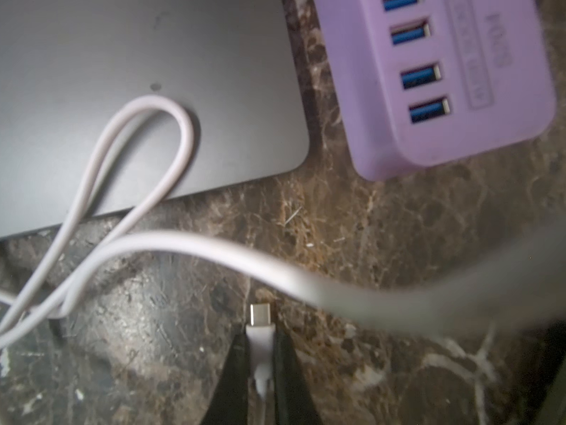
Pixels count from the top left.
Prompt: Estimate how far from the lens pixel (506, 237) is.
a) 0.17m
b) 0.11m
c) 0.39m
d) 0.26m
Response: b

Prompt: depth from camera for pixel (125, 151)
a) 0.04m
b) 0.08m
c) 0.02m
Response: b

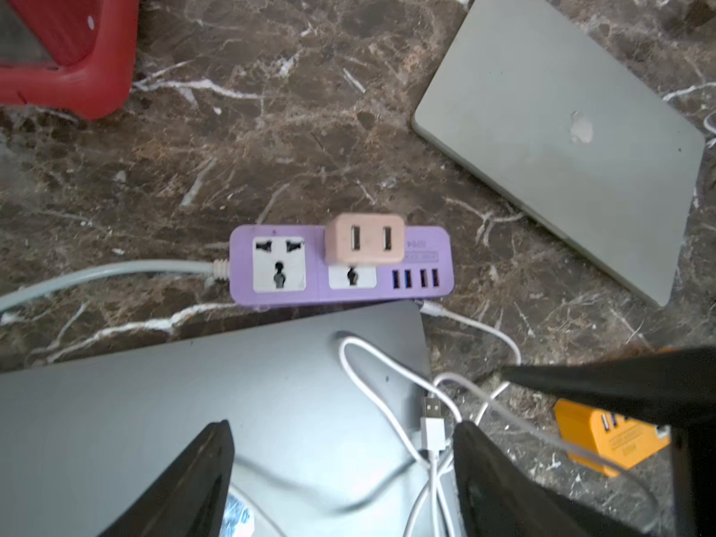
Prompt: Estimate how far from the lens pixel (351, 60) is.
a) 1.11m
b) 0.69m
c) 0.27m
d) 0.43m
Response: c

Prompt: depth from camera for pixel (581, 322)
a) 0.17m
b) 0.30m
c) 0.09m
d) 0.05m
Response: b

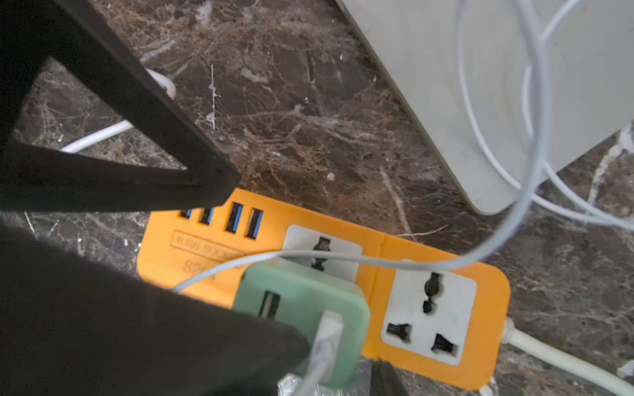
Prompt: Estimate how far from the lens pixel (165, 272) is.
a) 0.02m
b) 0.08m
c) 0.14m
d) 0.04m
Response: c

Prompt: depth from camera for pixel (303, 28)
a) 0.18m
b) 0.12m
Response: a

